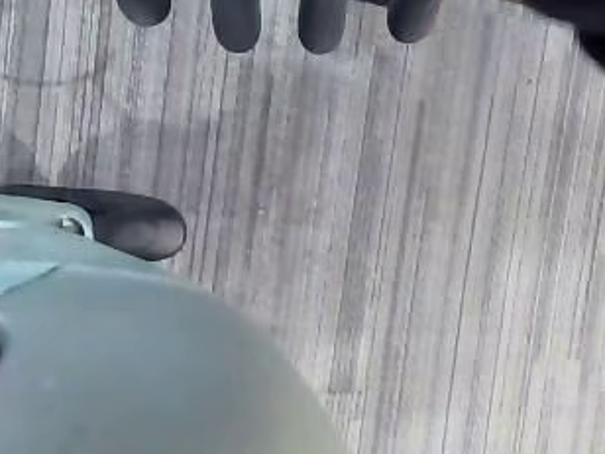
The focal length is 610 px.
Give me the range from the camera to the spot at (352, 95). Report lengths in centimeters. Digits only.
60.2
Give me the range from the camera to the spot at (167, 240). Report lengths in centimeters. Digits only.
54.4
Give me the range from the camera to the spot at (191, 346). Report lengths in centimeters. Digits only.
11.8
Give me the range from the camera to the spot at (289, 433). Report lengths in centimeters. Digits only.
11.2
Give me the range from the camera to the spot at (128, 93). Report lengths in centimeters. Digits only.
53.3
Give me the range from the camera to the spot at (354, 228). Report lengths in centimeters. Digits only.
63.1
